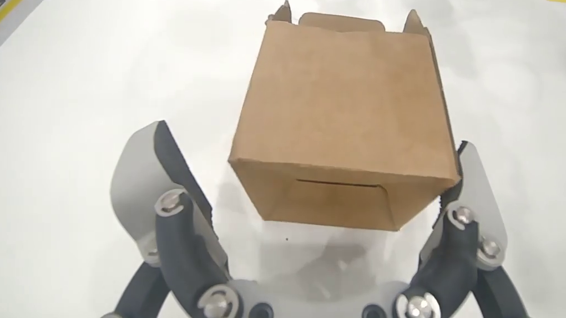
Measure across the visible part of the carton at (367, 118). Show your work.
Real span ~ 7.9 cm
Endpoints: (241, 110), (450, 124)
Span in the image = sqrt((450 - 241)**2 + (124 - 110)**2) = 209 px
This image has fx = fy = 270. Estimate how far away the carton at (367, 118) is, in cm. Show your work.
Depth = focal length * real span / span in the image = 270 * 7.9 / 209 = 10.2 cm
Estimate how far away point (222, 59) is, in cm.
23.1
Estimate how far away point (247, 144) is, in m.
0.09
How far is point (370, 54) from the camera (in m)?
0.12
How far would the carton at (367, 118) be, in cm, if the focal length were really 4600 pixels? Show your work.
Depth = focal length * real span / span in the image = 4600 * 7.9 / 209 = 173.9 cm
